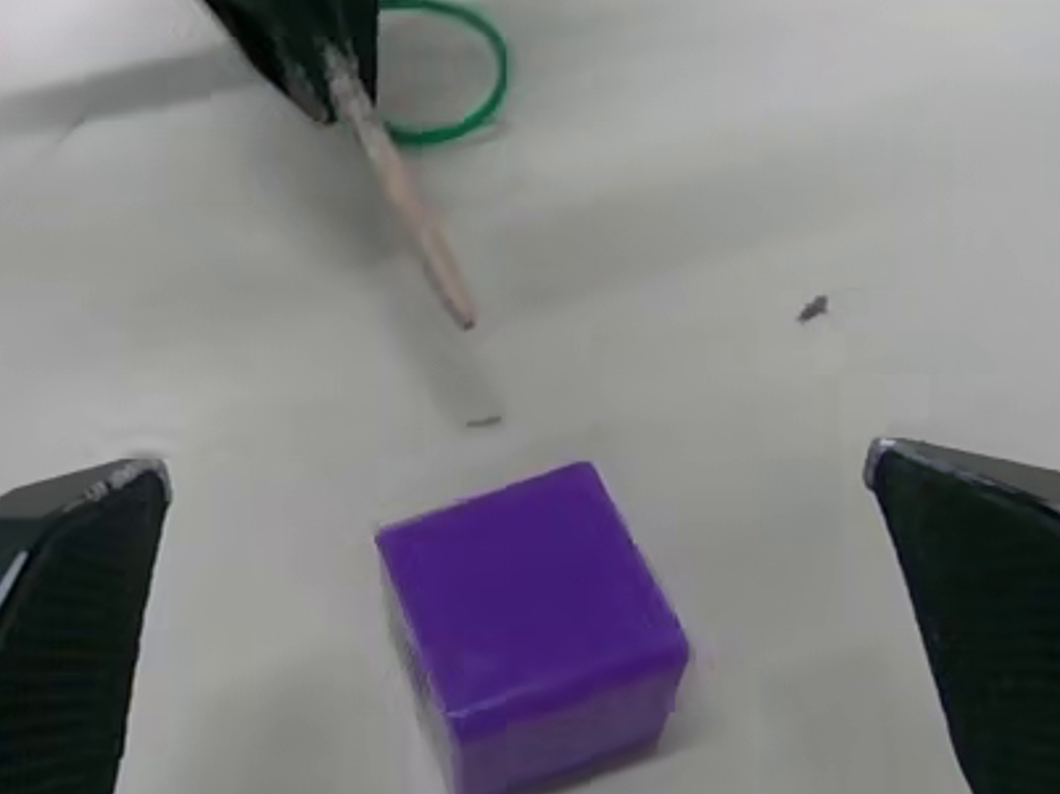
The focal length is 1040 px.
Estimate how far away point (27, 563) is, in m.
0.07
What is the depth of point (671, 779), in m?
0.12
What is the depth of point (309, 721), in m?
0.13
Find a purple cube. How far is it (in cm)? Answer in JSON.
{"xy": [541, 639], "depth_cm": 10.8}
